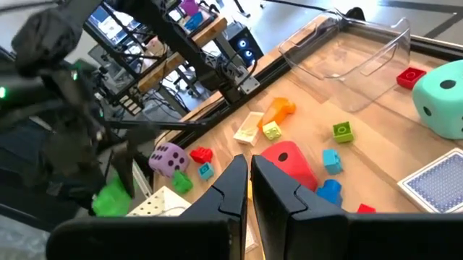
claw tip to the playing card near <432, 186> distance (meters): 0.32
gripper tip distance to the light blue block near <331, 159> (meters): 0.33
